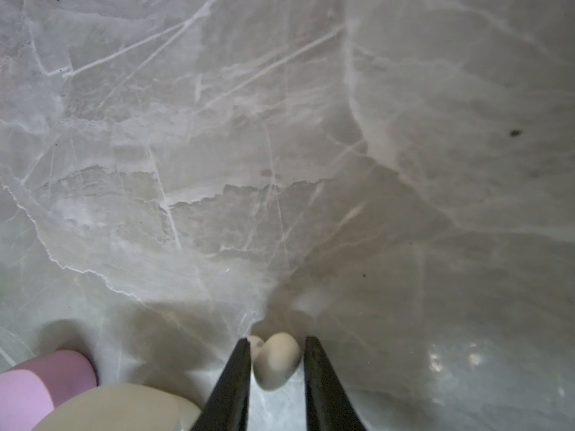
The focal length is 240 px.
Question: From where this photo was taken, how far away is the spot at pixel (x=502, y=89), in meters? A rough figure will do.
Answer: 0.08

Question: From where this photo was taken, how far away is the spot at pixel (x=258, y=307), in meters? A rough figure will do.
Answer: 0.11

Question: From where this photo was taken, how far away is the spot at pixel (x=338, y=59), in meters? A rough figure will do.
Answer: 0.09

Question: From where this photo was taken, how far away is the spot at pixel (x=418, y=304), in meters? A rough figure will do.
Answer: 0.09

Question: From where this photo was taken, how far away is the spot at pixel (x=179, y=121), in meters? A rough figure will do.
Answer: 0.11

